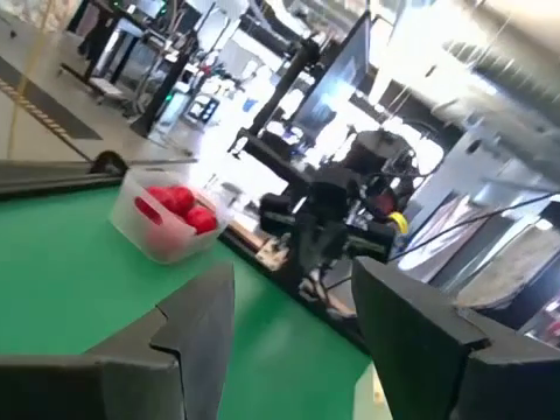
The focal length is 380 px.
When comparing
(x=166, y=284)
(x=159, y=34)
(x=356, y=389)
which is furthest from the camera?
(x=159, y=34)

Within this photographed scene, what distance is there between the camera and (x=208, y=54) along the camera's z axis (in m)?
4.307

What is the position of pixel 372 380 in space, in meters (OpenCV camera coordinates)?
(0.133, 0.247, 0.551)

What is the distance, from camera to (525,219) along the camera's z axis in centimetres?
454.0

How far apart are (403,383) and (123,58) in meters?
4.653

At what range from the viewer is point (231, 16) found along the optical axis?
4.298 metres

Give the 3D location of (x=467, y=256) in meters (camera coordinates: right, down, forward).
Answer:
(2.248, 0.557, 4.681)

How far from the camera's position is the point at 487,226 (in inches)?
182.45

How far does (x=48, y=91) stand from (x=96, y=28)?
119.3 centimetres

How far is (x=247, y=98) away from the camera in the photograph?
14.990 feet

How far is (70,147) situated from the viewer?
2.552 m

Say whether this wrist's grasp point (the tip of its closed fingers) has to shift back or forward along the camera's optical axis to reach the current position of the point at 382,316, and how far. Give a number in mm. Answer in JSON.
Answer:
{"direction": "back", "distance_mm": 24}

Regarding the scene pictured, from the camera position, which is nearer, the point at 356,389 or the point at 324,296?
the point at 356,389

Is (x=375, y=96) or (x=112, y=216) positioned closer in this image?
(x=112, y=216)

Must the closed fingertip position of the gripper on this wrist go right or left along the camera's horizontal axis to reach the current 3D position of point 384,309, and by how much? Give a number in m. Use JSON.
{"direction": "right", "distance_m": 0.020}

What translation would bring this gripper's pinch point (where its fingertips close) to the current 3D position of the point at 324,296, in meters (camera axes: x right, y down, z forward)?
(0.090, 0.163, 0.692)

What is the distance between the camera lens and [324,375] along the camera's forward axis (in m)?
0.596

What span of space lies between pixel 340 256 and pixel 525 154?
190.37 inches

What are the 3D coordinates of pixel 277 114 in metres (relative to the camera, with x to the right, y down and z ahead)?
(-0.013, -0.354, 1.415)

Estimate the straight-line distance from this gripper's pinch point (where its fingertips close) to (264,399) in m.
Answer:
0.408

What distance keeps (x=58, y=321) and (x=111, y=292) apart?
85mm

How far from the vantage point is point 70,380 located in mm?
33

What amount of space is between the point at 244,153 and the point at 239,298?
0.903 meters

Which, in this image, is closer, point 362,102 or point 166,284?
point 166,284

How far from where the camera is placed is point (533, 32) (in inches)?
136.36

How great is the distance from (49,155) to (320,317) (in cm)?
221.7

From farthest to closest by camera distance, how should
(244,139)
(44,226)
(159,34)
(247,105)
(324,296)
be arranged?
(247,105) > (159,34) > (244,139) > (324,296) > (44,226)
